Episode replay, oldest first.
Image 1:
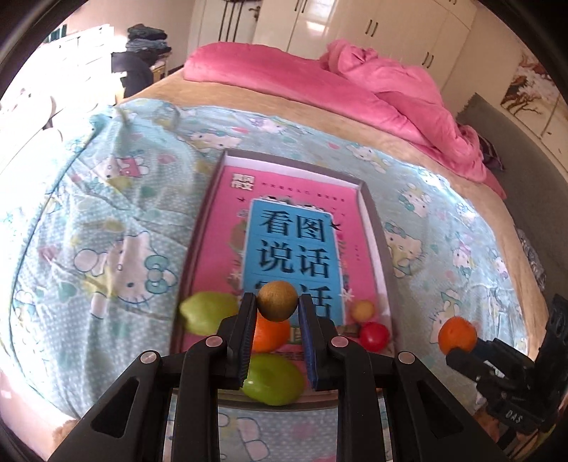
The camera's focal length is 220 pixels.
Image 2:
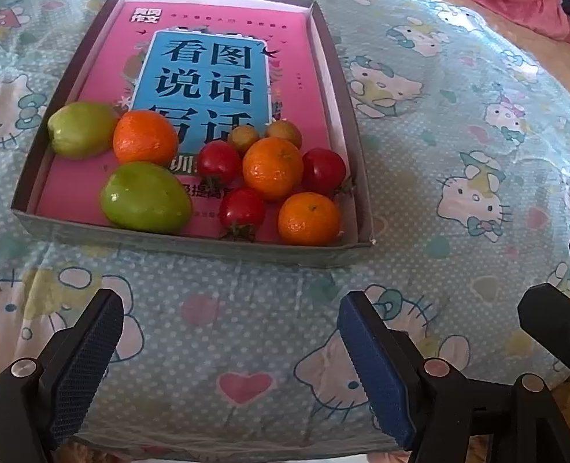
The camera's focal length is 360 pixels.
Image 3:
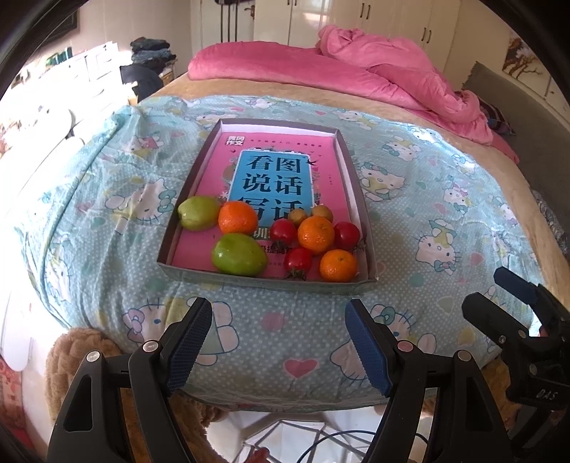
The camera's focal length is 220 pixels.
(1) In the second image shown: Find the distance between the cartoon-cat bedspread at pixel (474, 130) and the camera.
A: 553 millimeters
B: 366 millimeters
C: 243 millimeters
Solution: B
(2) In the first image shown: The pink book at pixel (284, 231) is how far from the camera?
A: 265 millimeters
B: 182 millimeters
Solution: A
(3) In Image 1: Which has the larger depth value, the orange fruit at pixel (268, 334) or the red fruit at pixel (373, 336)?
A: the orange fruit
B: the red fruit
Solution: B
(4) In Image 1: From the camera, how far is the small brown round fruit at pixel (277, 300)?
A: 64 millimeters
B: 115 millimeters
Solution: B
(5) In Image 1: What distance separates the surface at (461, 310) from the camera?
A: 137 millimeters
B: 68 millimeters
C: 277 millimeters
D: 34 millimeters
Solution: C
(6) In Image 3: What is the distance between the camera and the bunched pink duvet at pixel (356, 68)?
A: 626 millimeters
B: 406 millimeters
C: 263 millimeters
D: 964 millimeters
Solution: A
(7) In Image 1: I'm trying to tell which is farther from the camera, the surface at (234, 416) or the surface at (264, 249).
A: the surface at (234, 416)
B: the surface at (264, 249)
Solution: B
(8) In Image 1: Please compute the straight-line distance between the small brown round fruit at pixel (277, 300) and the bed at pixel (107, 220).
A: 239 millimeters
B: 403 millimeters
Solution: A
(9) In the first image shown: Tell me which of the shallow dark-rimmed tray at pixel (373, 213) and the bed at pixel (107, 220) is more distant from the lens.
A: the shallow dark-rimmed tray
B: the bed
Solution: A
